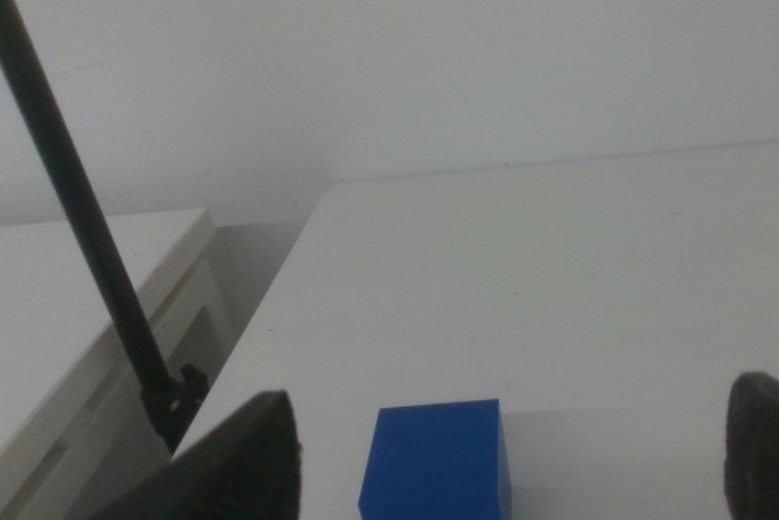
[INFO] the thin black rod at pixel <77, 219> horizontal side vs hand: Left.
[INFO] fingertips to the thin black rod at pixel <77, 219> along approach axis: 12.3 in.
